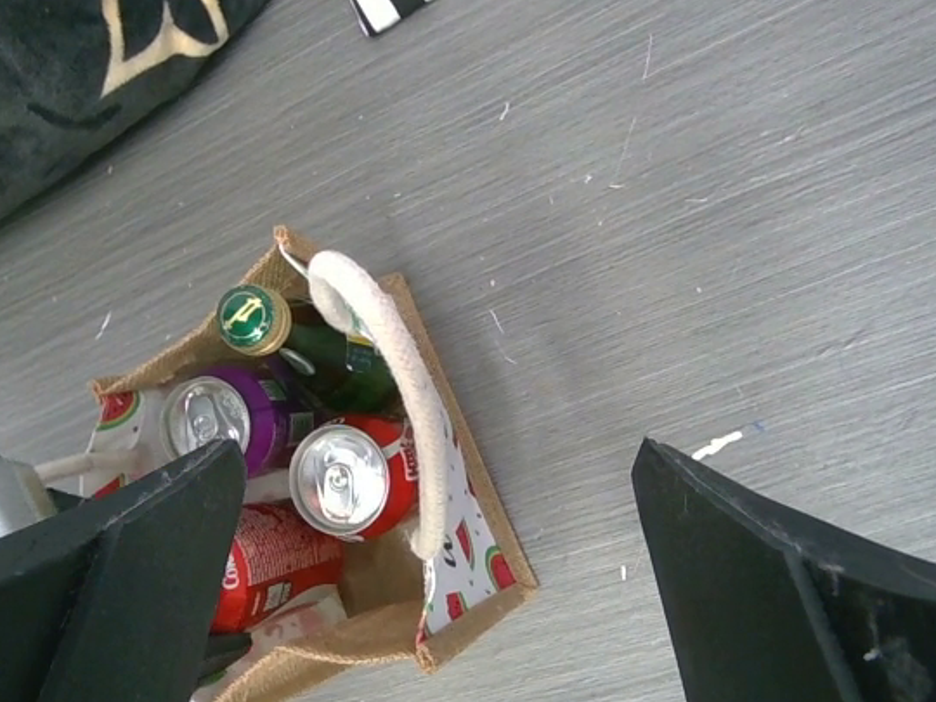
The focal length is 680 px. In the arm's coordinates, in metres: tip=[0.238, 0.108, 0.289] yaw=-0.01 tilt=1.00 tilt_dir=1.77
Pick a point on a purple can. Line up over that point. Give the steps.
Purple can: at (250, 404)
Spot straight below the gripper: (589, 446)
Offset right in the picture ~ -0.159 m
Offset up in the picture ~ 0.023 m
Picture right, in the arm's axes = (cos(yaw), sin(yaw)) = (cos(-0.01), sin(-0.01)) = (1.000, -0.010)
Picture up, in the arm's axes = (-sin(yaw), cos(yaw)) = (0.010, 1.000)
Move = offset right * picture right + offset up * picture up = -0.159 * (1.000, -0.010) + 0.023 * (0.010, 1.000) = (-0.159, 0.025) m
Goal = tip + move = (0.238, 0.108) + (-0.159, 0.025) = (0.079, 0.133) m
Distance to move = sqrt((-0.159)**2 + 0.025**2) = 0.161 m
Lined up before the move (within 0.02 m)? 0.161 >= 0.02, so no
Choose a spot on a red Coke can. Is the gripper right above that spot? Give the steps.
Red Coke can: at (354, 468)
Spot straight below the gripper: (589, 446)
Offset right in the picture ~ -0.099 m
Offset up in the picture ~ -0.009 m
Picture right, in the arm's axes = (cos(yaw), sin(yaw)) = (cos(-0.01), sin(-0.01)) = (1.000, -0.010)
Picture up, in the arm's axes = (-sin(yaw), cos(yaw)) = (0.010, 1.000)
Move = offset right * picture right + offset up * picture up = -0.099 * (1.000, -0.010) + (-0.009) * (0.010, 1.000) = (-0.099, -0.008) m
Goal = tip + move = (0.238, 0.108) + (-0.099, -0.008) = (0.139, 0.100) m
Distance to move = sqrt((-0.099)**2 + (-0.008)**2) = 0.099 m
Lined up (within 0.02 m)? 0.099 >= 0.02, so no
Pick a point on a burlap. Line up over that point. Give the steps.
Burlap: at (380, 586)
Spot straight below the gripper: (589, 446)
Offset right in the picture ~ -0.135 m
Offset up in the picture ~ -0.089 m
Picture right, in the arm's axes = (cos(yaw), sin(yaw)) = (cos(-0.01), sin(-0.01)) = (1.000, -0.010)
Picture up, in the arm's axes = (-sin(yaw), cos(yaw)) = (0.010, 1.000)
Move = offset right * picture right + offset up * picture up = -0.135 * (1.000, -0.010) + (-0.089) * (0.010, 1.000) = (-0.136, -0.088) m
Goal = tip + move = (0.238, 0.108) + (-0.136, -0.088) = (0.102, 0.020) m
Distance to move = sqrt((-0.136)**2 + (-0.088)**2) = 0.162 m
Lined up before the move (within 0.02 m)? 0.162 >= 0.02, so no
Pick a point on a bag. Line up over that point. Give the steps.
Bag: at (430, 607)
Spot straight below the gripper: (589, 446)
Offset right in the picture ~ -0.046 m
Offset up in the picture ~ -0.062 m
Picture right, in the arm's axes = (cos(yaw), sin(yaw)) = (cos(-0.01), sin(-0.01)) = (1.000, -0.010)
Picture up, in the arm's axes = (-sin(yaw), cos(yaw)) = (0.010, 1.000)
Move = offset right * picture right + offset up * picture up = -0.046 * (1.000, -0.010) + (-0.062) * (0.010, 1.000) = (-0.047, -0.062) m
Goal = tip + move = (0.238, 0.108) + (-0.047, -0.062) = (0.191, 0.046) m
Distance to move = sqrt((-0.047)**2 + (-0.062)**2) = 0.078 m
Lined up before the move (within 0.02 m)? 0.078 >= 0.02, so no
